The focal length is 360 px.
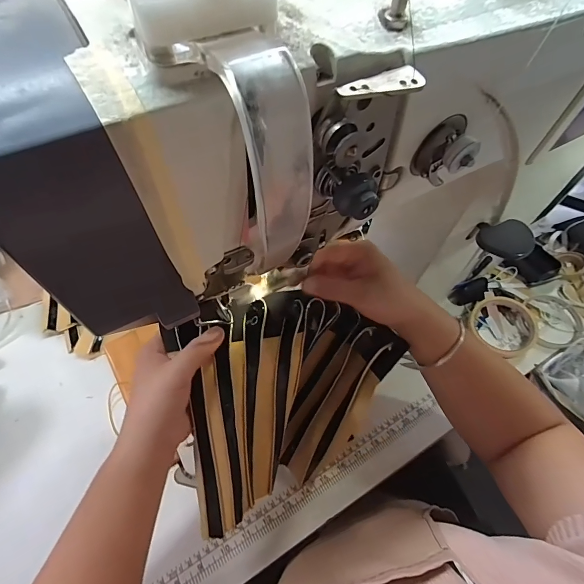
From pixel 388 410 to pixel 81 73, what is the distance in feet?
1.516

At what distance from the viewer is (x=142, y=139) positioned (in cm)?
12.8

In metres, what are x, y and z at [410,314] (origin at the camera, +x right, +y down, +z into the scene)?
(0.108, 0.020, 0.332)

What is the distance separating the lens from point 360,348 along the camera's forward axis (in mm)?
397

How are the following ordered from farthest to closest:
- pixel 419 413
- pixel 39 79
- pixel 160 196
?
pixel 419 413 → pixel 160 196 → pixel 39 79

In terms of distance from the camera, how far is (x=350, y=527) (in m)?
0.397

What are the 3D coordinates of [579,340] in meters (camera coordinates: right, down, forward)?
(0.421, 0.071, 0.533)

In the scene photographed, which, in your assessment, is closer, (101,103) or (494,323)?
(101,103)

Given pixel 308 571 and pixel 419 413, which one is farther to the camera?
pixel 419 413

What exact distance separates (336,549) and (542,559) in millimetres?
174

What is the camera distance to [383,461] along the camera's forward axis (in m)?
0.439

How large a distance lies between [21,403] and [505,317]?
2.279 feet

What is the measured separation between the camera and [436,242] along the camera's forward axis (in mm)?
410

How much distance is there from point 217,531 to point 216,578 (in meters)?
0.104

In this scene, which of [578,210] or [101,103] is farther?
[578,210]

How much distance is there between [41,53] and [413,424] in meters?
0.483

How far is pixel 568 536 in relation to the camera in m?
0.255

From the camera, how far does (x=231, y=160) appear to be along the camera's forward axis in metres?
0.154

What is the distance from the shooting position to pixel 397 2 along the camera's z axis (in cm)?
15.7

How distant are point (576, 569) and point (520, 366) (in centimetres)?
31.6

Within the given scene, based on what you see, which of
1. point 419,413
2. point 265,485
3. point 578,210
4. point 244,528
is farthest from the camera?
point 578,210

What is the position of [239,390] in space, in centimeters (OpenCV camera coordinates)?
(-4.7, 8.9, 32.8)

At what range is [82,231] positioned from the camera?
6.06 inches
